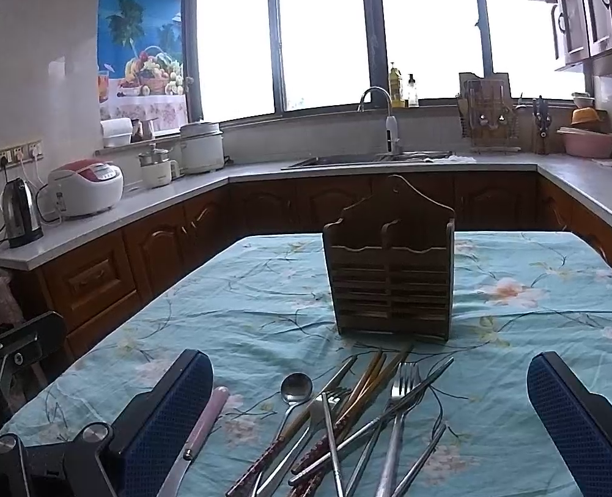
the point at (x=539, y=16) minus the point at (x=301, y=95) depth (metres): -0.72
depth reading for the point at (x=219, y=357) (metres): 0.45
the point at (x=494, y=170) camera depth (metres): 1.37
